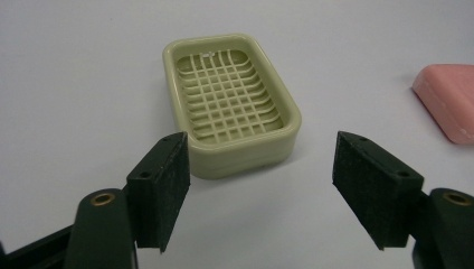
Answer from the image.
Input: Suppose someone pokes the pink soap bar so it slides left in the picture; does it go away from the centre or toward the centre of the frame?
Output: toward the centre
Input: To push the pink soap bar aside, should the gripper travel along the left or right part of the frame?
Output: right
